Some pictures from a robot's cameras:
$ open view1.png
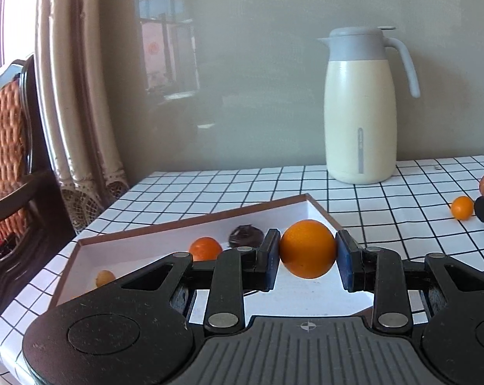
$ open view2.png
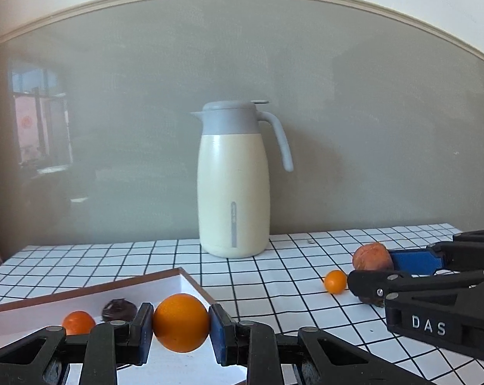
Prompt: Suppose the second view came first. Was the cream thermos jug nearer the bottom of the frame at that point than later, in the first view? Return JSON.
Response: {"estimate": "yes"}

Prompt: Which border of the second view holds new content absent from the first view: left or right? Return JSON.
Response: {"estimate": "right"}

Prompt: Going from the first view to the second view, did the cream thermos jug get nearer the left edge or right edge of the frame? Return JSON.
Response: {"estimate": "left edge"}

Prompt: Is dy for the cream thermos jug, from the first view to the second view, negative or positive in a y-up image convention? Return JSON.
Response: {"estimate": "negative"}

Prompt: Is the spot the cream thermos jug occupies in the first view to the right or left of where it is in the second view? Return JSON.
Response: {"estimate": "right"}

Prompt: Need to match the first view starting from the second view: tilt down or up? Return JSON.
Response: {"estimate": "down"}

